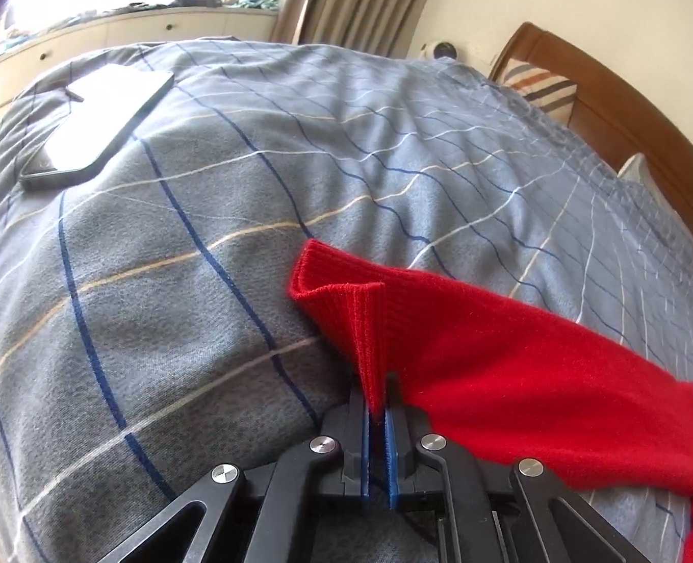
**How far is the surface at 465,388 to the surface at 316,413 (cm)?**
approximately 5.8 cm

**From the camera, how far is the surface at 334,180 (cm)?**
approximately 16.8 cm

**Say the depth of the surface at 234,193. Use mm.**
approximately 131 mm

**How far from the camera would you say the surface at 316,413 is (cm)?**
approximately 9.1 cm

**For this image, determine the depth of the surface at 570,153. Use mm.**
approximately 804 mm

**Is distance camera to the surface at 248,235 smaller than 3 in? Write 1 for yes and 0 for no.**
0

